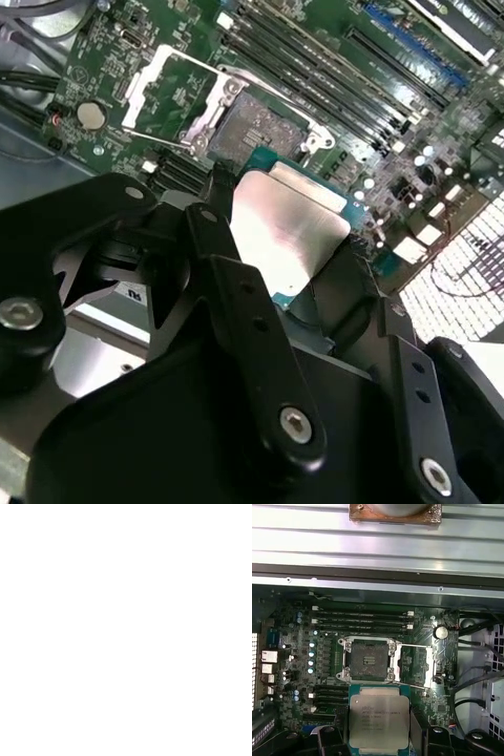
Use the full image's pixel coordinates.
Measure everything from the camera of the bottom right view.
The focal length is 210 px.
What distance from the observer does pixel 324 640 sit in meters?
0.329

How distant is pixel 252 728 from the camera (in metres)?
0.257

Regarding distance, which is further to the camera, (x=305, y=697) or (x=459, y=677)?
(x=459, y=677)

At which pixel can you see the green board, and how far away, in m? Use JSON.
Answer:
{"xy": [304, 662], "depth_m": 0.328}

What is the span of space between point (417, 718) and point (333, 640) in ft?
0.737

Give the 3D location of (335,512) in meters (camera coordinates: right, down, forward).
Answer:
(-0.073, -0.204, 0.356)

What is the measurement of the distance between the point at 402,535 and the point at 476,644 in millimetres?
228

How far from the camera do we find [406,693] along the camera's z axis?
0.161 metres

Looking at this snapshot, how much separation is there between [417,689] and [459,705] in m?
0.081

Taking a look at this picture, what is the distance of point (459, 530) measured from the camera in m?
0.371

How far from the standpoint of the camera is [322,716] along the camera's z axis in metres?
0.327

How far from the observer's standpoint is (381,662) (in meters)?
0.334

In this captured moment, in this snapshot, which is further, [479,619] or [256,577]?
[479,619]

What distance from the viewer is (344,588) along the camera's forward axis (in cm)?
18.7

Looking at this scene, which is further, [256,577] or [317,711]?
[317,711]

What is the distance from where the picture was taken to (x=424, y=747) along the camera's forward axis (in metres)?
0.109

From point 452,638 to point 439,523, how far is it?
0.659ft

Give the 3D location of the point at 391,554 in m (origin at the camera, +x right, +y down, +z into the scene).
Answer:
(0.024, -0.131, 0.362)
